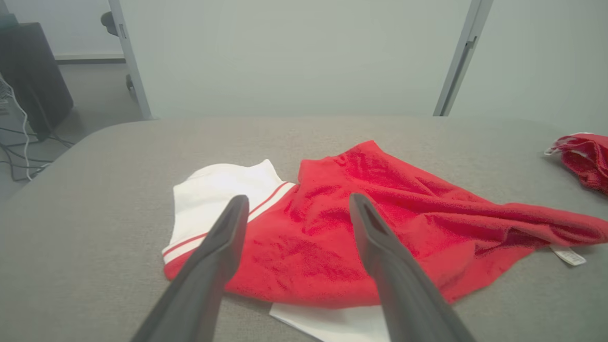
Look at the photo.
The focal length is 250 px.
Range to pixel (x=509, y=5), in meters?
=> 0.741
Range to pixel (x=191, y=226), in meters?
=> 0.266
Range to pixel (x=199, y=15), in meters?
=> 0.695
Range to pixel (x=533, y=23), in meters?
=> 0.772
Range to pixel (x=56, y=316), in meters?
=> 0.198
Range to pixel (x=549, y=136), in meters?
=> 0.524
